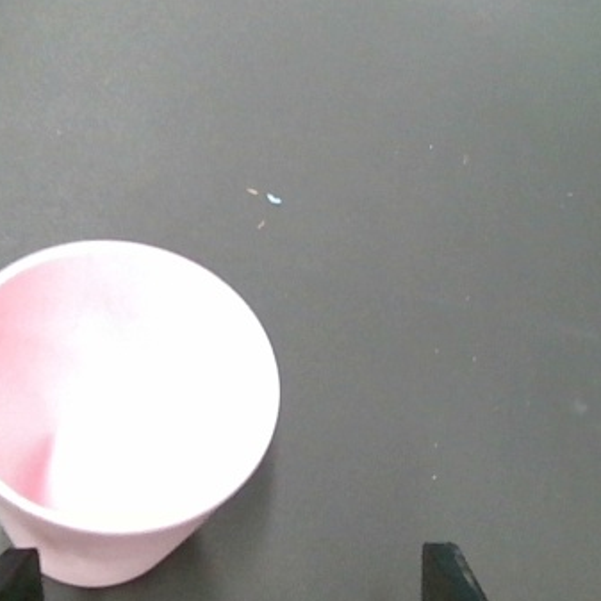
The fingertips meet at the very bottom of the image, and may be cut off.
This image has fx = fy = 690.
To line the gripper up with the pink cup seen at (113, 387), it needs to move 4 cm to the left.
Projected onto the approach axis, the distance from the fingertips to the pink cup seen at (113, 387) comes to 4 cm.
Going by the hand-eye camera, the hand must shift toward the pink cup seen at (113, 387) up.
